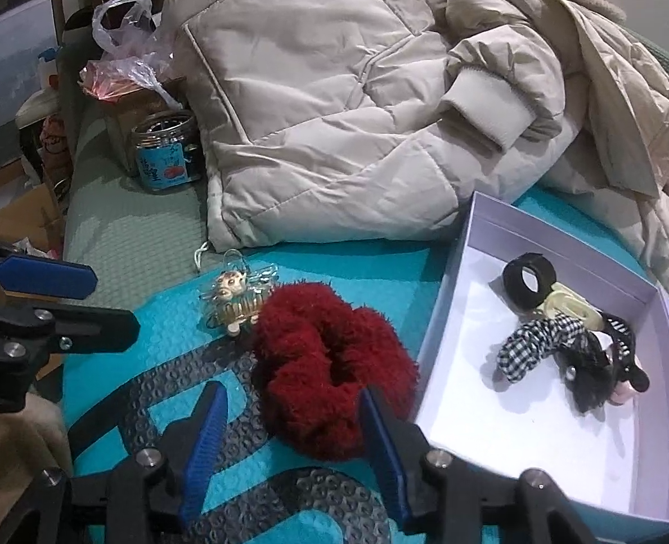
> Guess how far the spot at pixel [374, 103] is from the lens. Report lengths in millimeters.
It's about 294 millimeters away.
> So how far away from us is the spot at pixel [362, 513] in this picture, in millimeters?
Its depth is about 150 millimeters.
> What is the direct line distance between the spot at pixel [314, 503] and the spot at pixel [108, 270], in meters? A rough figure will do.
~0.26 meters
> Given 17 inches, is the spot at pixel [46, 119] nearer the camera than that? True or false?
false
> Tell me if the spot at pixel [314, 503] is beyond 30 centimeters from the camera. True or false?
false
